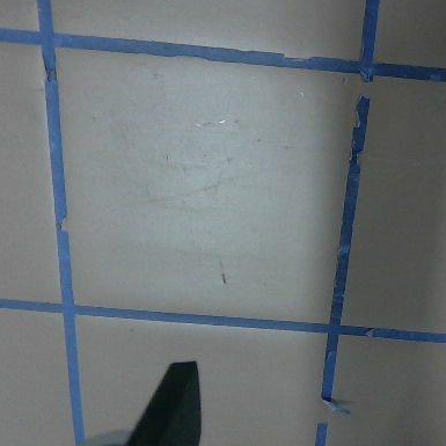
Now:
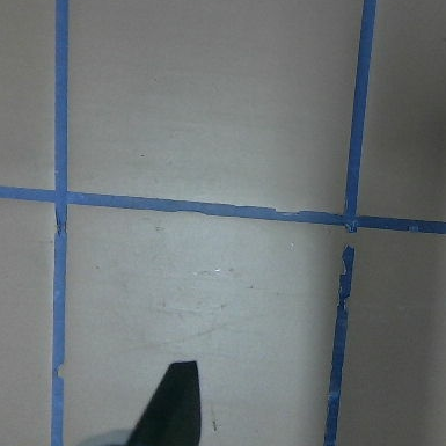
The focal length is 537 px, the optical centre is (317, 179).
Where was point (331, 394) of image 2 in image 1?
[341, 249]
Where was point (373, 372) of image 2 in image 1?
[384, 228]
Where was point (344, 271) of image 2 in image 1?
[358, 124]
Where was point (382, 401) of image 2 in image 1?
[393, 256]
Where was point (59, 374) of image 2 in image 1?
[63, 228]
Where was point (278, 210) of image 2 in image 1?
[287, 55]
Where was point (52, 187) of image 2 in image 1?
[36, 27]
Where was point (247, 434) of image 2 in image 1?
[256, 287]
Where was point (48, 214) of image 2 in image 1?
[34, 59]
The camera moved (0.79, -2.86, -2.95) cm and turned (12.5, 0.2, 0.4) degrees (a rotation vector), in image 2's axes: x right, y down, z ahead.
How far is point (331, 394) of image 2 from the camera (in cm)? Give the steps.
Same point in image 1: (341, 249)
Lens distortion: small
Without the rotation = (341, 249) rotated by (-12.5, -0.2, -0.4) degrees = (341, 373)
Shift in y = 373 - 394 = -21 px
Pixels from centre = 373 - 179 = 194 px
Depth = (focal length * move down - pixels from centre * move ahead) / shift = (537 * (-2.86) - 194 * (-2.95)) / (-21) = (-1535.82 - (-572.3)) / (-21) = -963.52 / (-21) = 45.9 cm
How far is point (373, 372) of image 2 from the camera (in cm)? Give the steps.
Same point in image 1: (384, 228)
Lens distortion: small
Without the rotation = (384, 228) rotated by (-12.5, -0.2, -0.4) degrees = (386, 350)
Shift in y = 350 - 372 = -22 px
Pixels from centre = 350 - 179 = 171 px
Depth = (focal length * move down - pixels from centre * move ahead) / shift = (537 * (-2.86) - 171 * (-2.95)) / (-22) = (-1535.82 - (-504.45)) / (-22) = -1031.37 / (-22) = 46.9 cm
